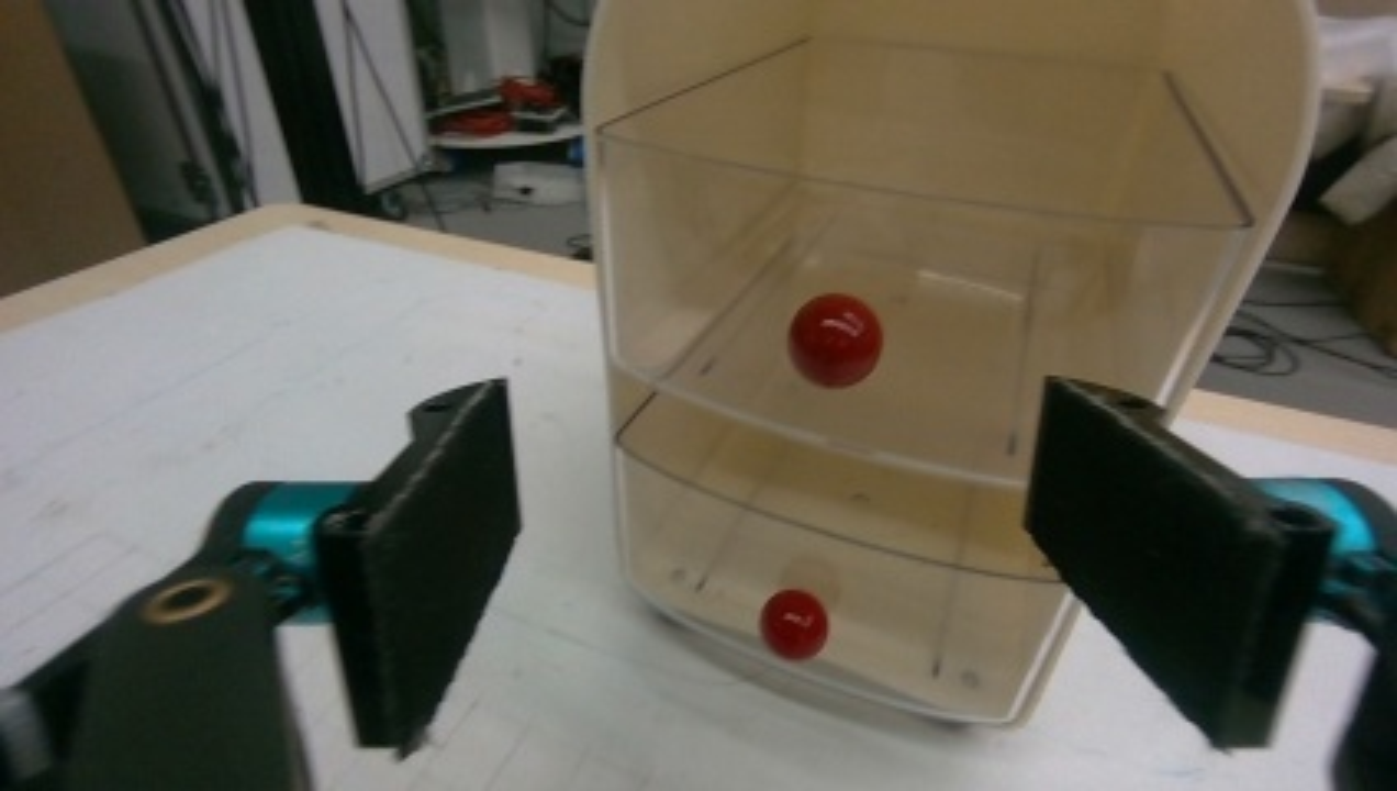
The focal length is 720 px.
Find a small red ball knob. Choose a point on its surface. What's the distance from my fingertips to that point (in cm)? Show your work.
Where the fingertips would meet: pixel (754, 436), depth ≈ 11.2 cm
Small red ball knob: pixel (835, 331), depth ≈ 13.4 cm
Forward = object depth − fingertip depth = 13.4 − 11.2 = 2.2 cm
Right of the fingertips ≈ 1.7 cm
Down from the fingertips ≈ -1.8 cm
Distance = √(forward² + right² + down²) = √(2.2² + 1.7² + (-1.8)²) = 3.3 cm
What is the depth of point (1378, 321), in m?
1.73
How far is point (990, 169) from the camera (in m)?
0.27
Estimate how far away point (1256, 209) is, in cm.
11.9
